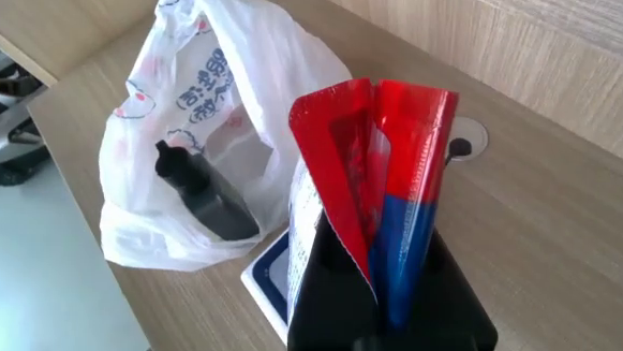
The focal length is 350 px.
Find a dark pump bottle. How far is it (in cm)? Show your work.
Pixel: (212, 199)
Endpoints: (156, 143), (249, 237)
Size in the image = √((249 - 156)² + (237 - 143)²) = 132 px
Real size ≈ 12.6 cm
Distance = focal length × real size / size in the image = 350 × 12.6 / 132 = 33.4 cm
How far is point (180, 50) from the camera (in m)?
0.436
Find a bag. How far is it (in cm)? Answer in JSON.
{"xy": [232, 61], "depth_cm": 35.1}
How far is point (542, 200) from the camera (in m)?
0.348
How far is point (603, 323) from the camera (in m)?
0.291
